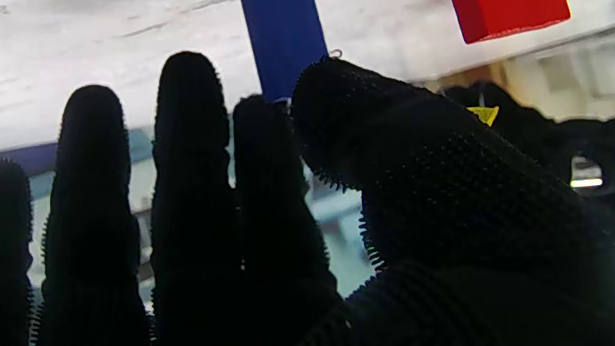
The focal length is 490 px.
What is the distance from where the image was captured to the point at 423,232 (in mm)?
71

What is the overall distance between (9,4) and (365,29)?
21.1cm

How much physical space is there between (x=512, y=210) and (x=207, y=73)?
0.248 feet

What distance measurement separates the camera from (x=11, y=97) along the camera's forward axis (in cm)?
21.6

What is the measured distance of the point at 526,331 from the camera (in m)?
0.06

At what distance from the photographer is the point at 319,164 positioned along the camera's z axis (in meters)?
0.09

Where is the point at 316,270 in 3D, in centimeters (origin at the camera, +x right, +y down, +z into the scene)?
(0.1, 2.3, 12.2)

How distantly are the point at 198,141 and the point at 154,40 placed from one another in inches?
3.76

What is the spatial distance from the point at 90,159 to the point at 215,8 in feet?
0.28

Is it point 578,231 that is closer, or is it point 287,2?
point 578,231

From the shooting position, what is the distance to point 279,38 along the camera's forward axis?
0.12 meters

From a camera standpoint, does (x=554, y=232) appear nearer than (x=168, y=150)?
Yes

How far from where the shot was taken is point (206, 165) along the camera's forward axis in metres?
0.12

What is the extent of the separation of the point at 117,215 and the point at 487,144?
80mm

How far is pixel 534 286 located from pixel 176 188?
0.08 metres

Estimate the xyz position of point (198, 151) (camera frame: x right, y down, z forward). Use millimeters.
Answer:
(-27, -5, 117)

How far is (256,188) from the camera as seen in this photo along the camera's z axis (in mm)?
124

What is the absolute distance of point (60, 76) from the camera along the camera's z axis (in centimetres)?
20.4

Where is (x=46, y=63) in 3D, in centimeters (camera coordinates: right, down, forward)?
(-10.3, -4.3, 17.7)

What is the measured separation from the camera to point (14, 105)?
0.773 ft

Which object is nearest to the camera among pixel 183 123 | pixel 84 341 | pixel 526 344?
pixel 526 344

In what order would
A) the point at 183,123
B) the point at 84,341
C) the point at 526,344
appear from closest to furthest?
the point at 526,344 < the point at 84,341 < the point at 183,123

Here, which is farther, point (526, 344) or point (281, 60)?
point (281, 60)
